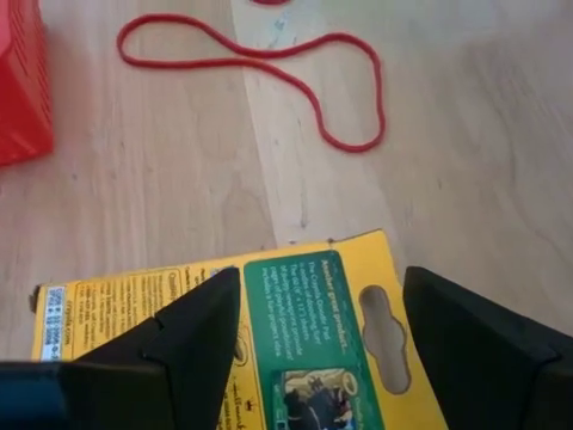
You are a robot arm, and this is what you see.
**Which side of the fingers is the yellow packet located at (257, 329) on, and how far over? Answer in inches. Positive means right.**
-0.7

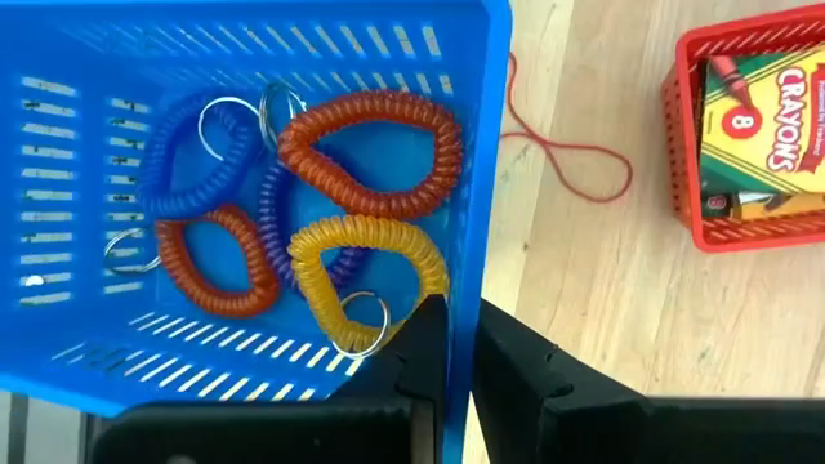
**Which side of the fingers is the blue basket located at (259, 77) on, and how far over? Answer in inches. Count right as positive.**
-3.4

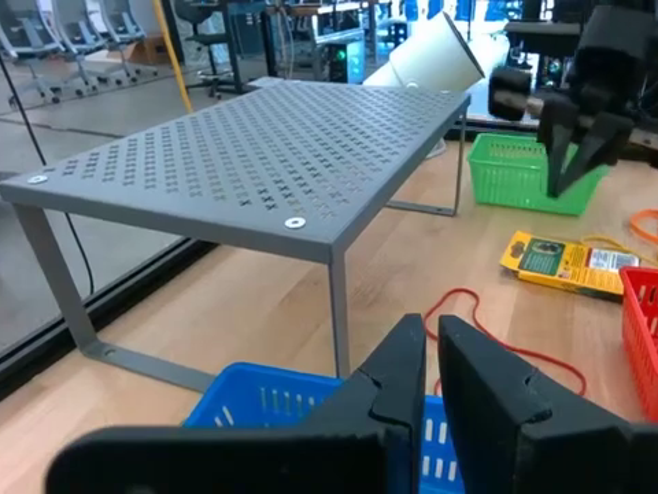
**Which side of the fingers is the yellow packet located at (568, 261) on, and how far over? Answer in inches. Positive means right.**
6.0

